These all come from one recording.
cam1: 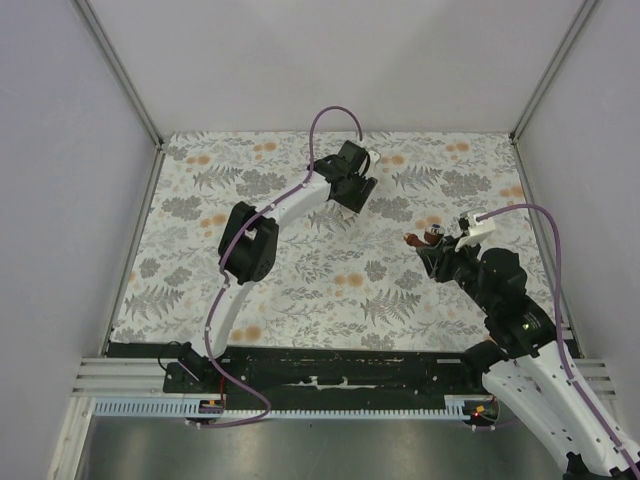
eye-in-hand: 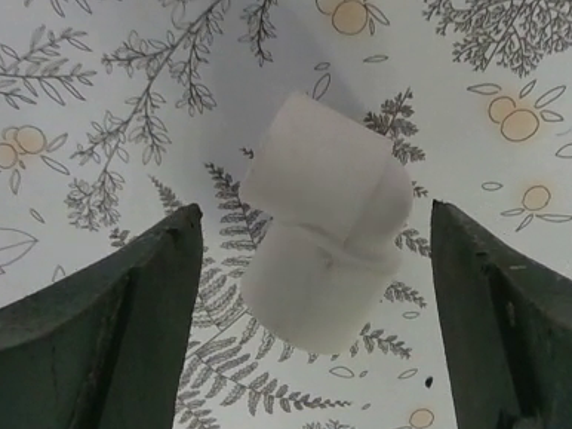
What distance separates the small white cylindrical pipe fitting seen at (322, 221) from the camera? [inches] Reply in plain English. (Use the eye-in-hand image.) About 5.7 inches.
